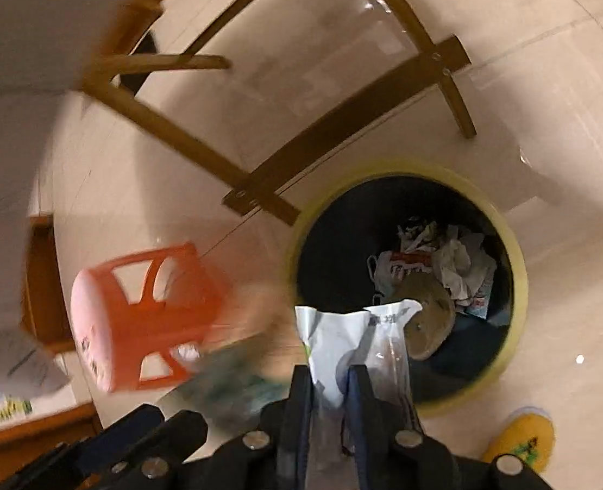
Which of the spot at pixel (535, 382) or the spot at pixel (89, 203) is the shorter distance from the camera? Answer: The spot at pixel (535, 382)
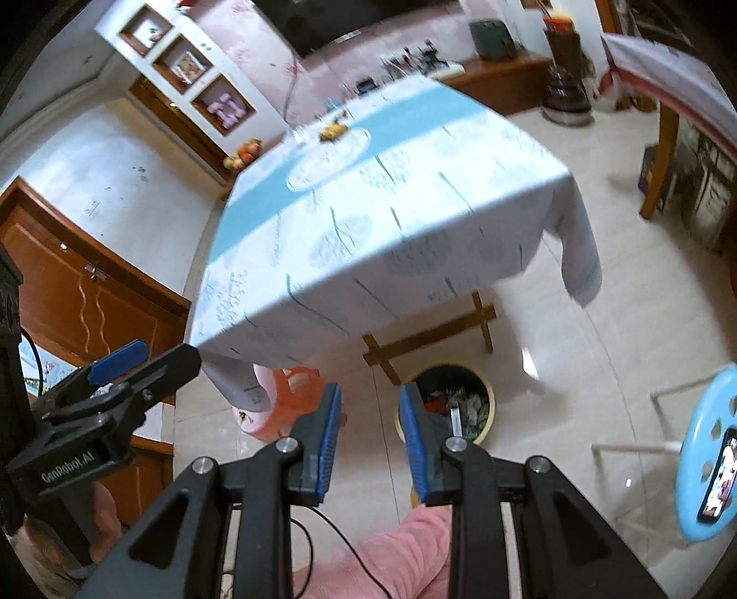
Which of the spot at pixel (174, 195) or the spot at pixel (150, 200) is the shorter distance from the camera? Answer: The spot at pixel (150, 200)
